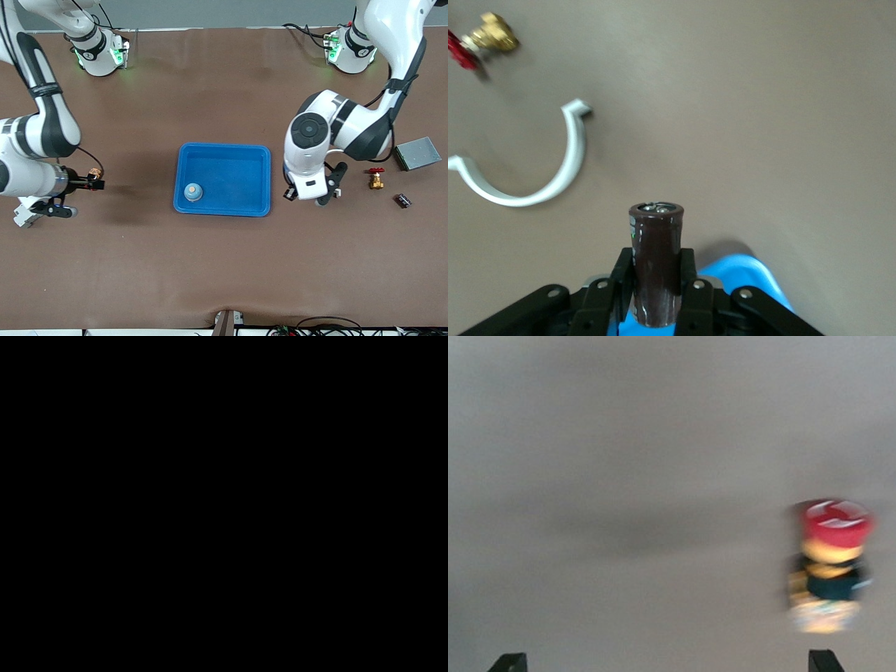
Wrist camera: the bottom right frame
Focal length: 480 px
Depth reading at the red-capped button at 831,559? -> 269 millimeters
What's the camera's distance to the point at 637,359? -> 261 millimeters
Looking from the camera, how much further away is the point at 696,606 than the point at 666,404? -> 53 millimeters
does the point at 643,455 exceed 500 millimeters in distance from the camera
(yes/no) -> no
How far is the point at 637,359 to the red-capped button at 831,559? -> 157 millimeters
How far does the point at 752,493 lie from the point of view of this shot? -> 286 millimeters
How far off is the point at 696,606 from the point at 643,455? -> 110 millimeters
